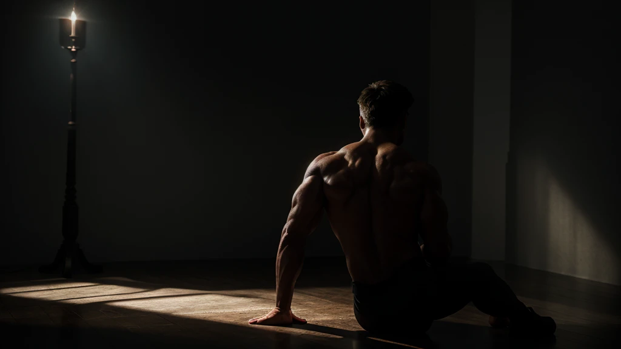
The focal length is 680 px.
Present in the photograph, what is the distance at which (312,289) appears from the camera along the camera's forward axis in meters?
4.61

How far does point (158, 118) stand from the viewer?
6.18 m

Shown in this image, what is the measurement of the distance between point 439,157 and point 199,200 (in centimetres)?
255

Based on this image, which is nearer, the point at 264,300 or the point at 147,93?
the point at 264,300

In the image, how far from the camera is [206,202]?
6367 mm

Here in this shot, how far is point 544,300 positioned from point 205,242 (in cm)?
320

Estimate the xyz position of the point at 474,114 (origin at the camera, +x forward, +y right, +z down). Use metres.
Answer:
(6.95, 1.68, -0.62)

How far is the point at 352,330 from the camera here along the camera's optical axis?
326 cm

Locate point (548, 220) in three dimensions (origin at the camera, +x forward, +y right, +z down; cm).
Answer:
(593, 208, 41)

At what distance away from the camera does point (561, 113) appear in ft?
19.1

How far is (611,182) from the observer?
208 inches

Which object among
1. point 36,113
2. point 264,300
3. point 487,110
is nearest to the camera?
point 264,300

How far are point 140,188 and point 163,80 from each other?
3.29 feet

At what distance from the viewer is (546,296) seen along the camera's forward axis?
451 centimetres

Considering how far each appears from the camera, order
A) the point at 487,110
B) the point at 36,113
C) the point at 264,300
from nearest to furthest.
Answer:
the point at 264,300
the point at 36,113
the point at 487,110

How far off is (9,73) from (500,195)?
4.59 m

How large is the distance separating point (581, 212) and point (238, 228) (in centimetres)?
306

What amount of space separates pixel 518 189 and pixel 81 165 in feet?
13.0

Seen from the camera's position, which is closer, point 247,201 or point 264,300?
point 264,300

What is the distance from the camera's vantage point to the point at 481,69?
6.84m

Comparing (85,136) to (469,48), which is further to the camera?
(469,48)

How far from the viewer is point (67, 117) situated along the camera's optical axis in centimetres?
582

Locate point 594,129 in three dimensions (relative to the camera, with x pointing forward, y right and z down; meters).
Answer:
(5.46, 2.29, -0.36)
